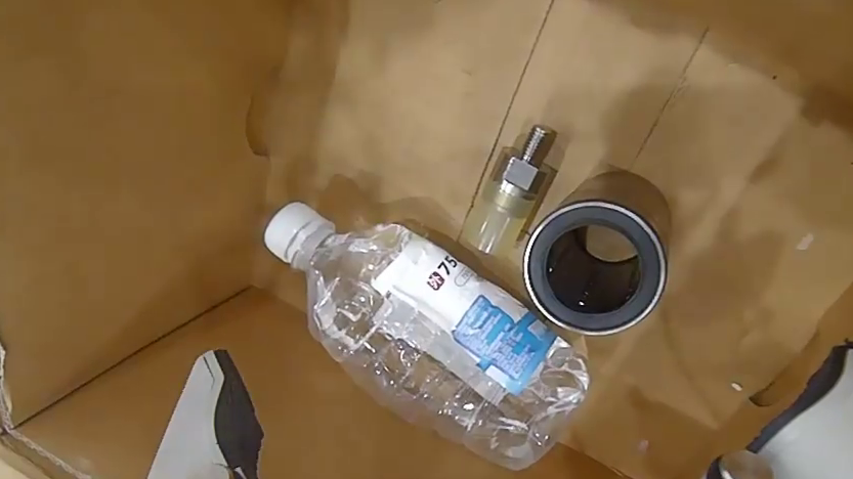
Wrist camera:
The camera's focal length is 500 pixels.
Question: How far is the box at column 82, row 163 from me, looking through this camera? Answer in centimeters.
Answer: Approximately 17.0 cm.

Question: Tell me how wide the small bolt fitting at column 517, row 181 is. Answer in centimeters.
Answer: roughly 2.8 cm

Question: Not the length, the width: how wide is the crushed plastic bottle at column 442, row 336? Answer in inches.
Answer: Around 3.3 in across.

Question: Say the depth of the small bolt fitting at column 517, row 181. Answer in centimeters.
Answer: Its depth is about 22.6 cm.

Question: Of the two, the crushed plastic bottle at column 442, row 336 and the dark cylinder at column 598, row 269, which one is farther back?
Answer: The farther one is the crushed plastic bottle.

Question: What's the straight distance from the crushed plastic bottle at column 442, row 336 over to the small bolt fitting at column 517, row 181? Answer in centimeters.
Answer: About 8.4 cm apart.

